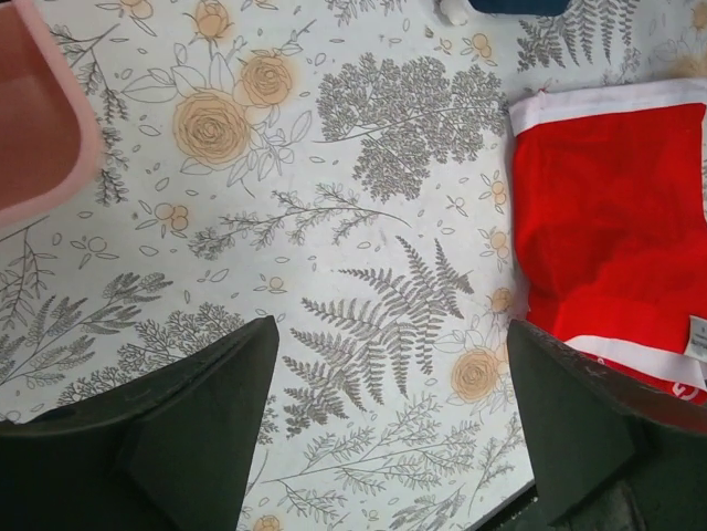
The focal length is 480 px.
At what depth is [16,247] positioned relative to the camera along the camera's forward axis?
9.76 inches

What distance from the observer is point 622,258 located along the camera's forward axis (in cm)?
33.3

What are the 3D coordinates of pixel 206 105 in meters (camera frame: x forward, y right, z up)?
(0.264, -0.079, 0.086)

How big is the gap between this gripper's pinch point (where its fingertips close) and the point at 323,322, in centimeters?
15.5

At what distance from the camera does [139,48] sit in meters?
0.251

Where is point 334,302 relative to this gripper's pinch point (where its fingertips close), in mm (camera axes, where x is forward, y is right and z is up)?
(152, -23, -3)

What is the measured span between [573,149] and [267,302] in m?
0.236

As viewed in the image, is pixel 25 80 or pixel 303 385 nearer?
pixel 25 80

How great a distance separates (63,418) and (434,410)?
0.291m

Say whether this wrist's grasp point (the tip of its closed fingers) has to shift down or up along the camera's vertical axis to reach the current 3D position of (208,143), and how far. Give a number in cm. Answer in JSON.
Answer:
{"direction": "up", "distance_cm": 8.7}

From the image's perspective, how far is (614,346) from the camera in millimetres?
361

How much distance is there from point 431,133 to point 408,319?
0.122m

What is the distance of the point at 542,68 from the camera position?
1.054 ft

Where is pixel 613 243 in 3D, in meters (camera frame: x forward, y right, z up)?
(0.331, 0.191, 0.016)

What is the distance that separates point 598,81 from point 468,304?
0.193 metres

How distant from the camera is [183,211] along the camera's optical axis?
268 mm

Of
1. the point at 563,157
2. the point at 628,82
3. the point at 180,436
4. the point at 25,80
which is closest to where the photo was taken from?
the point at 180,436

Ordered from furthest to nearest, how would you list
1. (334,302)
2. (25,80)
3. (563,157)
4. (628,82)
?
(628,82)
(563,157)
(334,302)
(25,80)

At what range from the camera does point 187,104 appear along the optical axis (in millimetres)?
261

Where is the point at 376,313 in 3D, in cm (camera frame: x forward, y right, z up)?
(31.0, 1.5, -3.1)

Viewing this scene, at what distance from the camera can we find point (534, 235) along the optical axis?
12.84 inches

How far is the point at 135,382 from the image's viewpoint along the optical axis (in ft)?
0.314

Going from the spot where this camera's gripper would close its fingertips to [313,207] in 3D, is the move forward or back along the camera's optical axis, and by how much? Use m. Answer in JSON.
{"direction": "forward", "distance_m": 0.139}

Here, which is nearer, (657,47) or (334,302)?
(334,302)

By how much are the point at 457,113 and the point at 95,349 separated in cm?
25.5

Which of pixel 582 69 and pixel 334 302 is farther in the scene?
pixel 582 69

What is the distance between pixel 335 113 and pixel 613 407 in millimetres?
243
